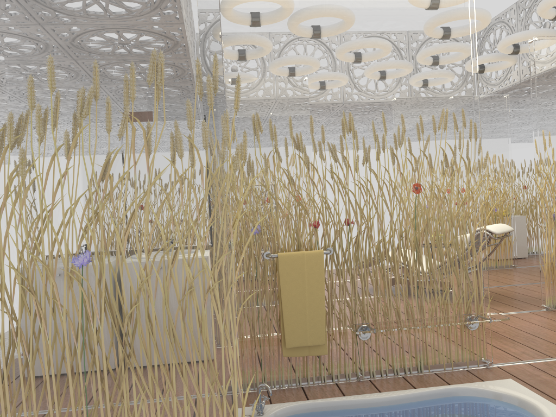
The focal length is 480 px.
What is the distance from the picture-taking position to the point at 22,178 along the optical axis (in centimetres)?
163

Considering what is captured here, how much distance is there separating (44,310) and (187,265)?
50cm

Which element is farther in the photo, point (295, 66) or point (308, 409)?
point (295, 66)

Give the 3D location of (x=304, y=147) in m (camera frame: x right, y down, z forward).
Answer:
(0.16, -0.38, 3.02)

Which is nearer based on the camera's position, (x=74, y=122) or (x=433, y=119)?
(x=74, y=122)

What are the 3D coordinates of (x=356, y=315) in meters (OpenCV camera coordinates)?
(0.50, 0.68, 3.06)

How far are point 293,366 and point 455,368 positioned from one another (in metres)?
1.08

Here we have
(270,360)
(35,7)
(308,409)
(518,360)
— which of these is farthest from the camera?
(518,360)

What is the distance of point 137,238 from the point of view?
168cm

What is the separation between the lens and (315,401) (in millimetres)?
2785

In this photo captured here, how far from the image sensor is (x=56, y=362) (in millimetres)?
1644

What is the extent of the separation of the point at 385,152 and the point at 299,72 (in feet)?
2.44

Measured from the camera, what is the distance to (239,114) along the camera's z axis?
297 cm

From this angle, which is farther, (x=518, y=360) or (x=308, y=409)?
(x=518, y=360)

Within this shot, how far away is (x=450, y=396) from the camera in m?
2.87

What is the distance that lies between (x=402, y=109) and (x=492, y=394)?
180 centimetres

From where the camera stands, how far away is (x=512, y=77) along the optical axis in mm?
7491

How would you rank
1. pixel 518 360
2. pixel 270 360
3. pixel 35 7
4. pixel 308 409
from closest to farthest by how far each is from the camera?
1. pixel 35 7
2. pixel 308 409
3. pixel 270 360
4. pixel 518 360

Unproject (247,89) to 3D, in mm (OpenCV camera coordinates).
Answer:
(-186, -735, 2971)

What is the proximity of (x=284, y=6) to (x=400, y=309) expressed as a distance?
205cm

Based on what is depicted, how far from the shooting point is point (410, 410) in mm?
2708

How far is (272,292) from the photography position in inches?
118

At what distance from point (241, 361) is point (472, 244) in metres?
1.67
